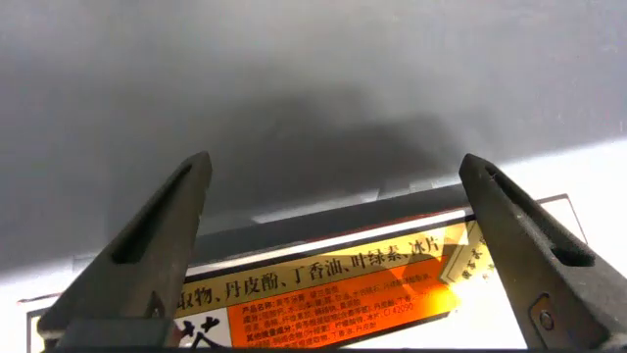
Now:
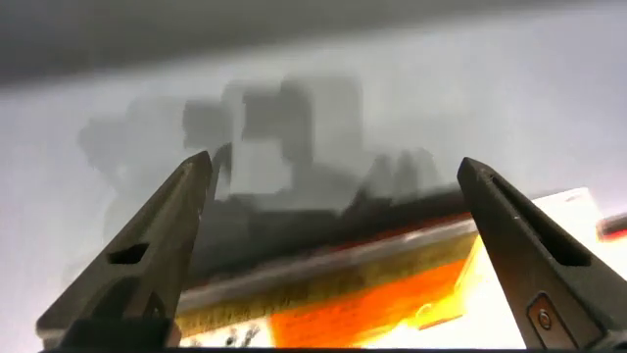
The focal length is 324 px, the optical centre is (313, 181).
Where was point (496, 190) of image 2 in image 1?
on the gripper
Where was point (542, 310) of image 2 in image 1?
on the gripper
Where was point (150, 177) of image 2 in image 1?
out of view
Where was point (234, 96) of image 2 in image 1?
hidden
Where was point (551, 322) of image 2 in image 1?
on the gripper
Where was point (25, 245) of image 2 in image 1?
out of view
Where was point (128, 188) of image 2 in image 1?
out of view
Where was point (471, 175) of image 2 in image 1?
on the gripper
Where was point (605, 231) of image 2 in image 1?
out of view
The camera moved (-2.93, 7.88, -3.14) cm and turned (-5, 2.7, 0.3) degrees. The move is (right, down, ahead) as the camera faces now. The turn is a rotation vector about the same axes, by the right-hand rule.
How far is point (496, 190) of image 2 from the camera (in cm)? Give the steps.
In image 1: it moves with the camera, so can't triangulate
Depth ≈ 10.6 cm
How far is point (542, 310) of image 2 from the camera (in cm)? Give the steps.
In image 1: it moves with the camera, so can't triangulate
Depth ≈ 8.4 cm
